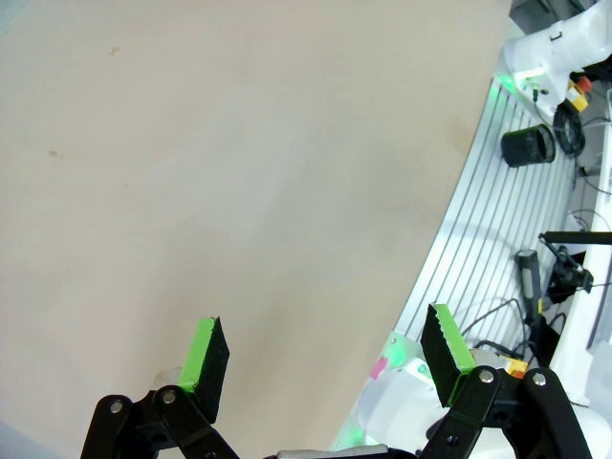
From where this photo was taken, how far away is the surface at (572,85) (millimeters)? A rough figure will do. Number only. 654
What distance separates the surface at (561,352) from the surface at (572,85) (millimeters)? A rough figure will do. Number only. 673
Range to the surface at (381,381) (millimeters)? A rough figure will do. Number only. 553
Which is the more faraway one, the surface at (367,90) or the surface at (457,271)? surface at (457,271)
Looking at this photo, what's the depth of the surface at (372,384) (millimeters)? A rough figure will do. Number only. 556
Can you estimate how far the surface at (381,381) is from the surface at (457,271) (millimeters)? A rough figure will do. Number only. 253
Please compute the straight-line distance between the surface at (367,90) and the surface at (372,384). (in millimeters) A rough figure will do. Number only. 468
